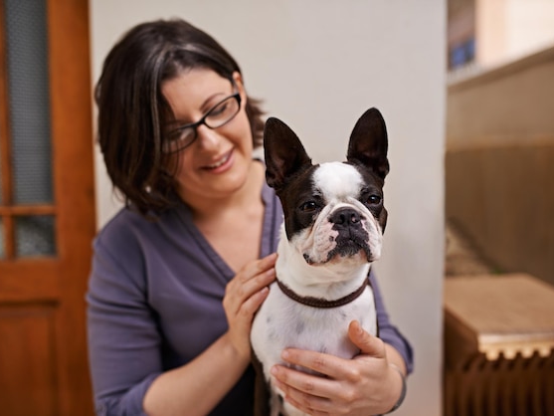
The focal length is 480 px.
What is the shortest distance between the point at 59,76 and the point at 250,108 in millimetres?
806

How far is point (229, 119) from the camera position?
65cm

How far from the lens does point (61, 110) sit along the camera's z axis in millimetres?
1307

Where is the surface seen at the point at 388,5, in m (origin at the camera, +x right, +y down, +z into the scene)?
(0.19, -0.34, 0.80)

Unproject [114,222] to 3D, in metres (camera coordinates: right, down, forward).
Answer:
(-0.32, 0.03, 0.94)

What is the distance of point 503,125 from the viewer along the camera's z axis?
8.27ft

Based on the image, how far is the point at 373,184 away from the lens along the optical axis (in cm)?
49

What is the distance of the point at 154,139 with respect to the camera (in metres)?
0.71

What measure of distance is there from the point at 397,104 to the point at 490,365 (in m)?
0.80

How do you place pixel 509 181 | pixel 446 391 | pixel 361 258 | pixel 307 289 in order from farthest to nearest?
pixel 509 181
pixel 446 391
pixel 307 289
pixel 361 258

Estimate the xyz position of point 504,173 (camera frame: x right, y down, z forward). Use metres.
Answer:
(0.97, -0.15, 2.02)

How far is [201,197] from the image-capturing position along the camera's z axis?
838 mm

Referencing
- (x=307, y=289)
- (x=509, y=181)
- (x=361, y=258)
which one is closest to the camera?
(x=361, y=258)

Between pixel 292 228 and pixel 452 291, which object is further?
pixel 452 291

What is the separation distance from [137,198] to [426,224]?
0.51 meters

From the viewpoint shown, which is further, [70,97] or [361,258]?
[70,97]

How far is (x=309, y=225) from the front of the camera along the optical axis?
50 cm

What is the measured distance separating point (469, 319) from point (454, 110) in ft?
1.93

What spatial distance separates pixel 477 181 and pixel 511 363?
0.67 m

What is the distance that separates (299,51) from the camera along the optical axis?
0.89m

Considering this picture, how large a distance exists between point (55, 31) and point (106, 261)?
2.39 feet

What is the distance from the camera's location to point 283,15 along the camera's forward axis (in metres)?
0.91

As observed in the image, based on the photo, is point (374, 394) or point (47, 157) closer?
point (374, 394)
